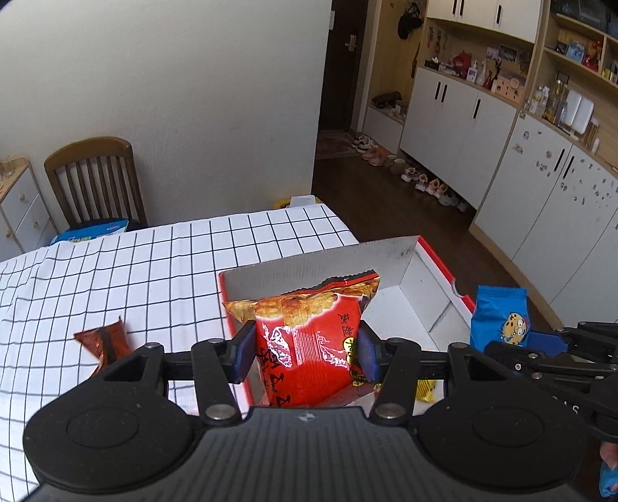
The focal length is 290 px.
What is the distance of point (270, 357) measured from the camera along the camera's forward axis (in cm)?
12.7

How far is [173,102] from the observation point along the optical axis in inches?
33.36

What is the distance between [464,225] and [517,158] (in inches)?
26.23

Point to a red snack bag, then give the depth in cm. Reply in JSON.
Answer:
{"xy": [309, 340], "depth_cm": 12.7}

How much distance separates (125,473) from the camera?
3.5 cm

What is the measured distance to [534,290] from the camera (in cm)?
133.1

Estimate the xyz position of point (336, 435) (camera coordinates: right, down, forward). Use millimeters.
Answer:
(6, 38, 53)

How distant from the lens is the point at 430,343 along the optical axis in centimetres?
36.7

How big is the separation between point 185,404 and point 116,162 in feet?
2.99

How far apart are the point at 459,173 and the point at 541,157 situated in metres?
0.66

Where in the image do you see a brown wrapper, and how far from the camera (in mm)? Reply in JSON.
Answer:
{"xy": [106, 341], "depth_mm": 274}

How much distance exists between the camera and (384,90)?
243.8 cm

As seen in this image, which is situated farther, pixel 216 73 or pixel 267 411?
pixel 216 73

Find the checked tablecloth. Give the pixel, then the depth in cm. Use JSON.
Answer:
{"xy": [135, 270], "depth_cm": 41.7}

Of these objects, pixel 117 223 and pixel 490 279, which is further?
pixel 490 279

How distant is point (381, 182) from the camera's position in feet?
7.05

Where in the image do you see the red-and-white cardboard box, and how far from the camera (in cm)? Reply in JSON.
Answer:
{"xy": [390, 256], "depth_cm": 38.5}

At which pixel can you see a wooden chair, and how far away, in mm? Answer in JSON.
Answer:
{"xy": [94, 178], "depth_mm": 870}

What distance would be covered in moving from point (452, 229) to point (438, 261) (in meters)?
1.68

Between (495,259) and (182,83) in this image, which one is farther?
(495,259)

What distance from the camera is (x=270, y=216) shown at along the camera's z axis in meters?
0.54

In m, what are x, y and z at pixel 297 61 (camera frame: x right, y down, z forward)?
(-0.033, -0.737, 0.906)
